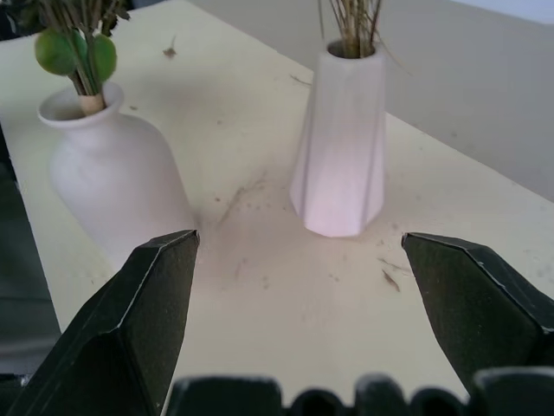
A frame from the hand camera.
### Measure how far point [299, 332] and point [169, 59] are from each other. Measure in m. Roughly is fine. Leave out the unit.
0.49

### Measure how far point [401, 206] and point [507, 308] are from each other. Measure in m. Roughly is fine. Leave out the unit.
0.28

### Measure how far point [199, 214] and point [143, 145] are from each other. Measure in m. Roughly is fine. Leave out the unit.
0.13

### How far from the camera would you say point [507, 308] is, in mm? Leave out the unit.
63

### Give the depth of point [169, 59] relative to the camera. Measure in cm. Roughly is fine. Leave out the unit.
55

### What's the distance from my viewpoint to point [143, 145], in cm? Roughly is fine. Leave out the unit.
21

